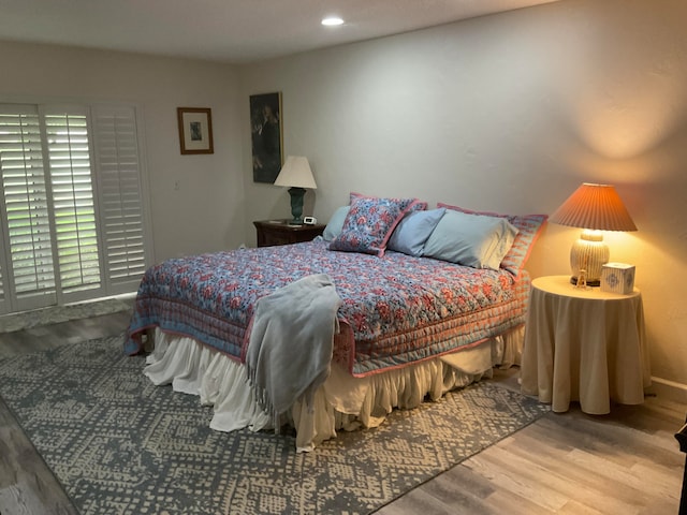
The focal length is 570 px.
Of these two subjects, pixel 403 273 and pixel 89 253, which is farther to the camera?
pixel 89 253

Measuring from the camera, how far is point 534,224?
359 cm

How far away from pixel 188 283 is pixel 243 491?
137 cm

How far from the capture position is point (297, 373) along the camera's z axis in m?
2.57

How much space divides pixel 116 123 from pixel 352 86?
7.07 feet

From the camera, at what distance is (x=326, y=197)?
17.1ft

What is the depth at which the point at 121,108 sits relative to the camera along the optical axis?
512 centimetres

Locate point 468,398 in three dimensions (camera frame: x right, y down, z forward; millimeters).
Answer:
(695, 785, 3160)

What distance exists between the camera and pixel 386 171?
4582 millimetres

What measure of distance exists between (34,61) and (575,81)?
4126mm

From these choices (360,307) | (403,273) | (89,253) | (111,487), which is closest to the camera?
(111,487)

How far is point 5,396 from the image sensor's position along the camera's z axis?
3.19 metres

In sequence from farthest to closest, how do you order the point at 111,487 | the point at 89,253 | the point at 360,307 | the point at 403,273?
the point at 89,253 → the point at 403,273 → the point at 360,307 → the point at 111,487

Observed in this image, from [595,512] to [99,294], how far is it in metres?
4.46

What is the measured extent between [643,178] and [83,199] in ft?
14.3

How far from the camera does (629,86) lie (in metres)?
3.11

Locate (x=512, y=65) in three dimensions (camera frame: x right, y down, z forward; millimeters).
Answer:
(1084, -1228, 3643)

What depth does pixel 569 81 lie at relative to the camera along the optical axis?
3369mm

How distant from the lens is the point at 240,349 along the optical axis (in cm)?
287

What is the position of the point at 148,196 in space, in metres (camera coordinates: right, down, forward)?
(-1.85, -0.58, 5.40)

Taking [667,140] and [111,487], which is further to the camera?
[667,140]

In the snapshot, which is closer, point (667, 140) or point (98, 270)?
point (667, 140)

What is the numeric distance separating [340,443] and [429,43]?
2885 mm
